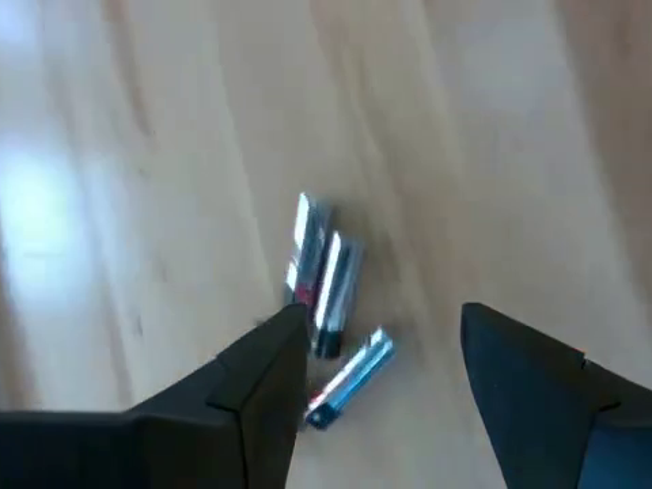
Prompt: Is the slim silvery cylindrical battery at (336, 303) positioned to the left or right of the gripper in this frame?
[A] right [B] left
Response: B

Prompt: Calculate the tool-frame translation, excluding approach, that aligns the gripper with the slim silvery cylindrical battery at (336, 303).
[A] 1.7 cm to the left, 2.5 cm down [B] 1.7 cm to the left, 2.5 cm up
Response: A

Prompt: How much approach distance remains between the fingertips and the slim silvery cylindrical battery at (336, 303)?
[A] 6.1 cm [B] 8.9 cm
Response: A

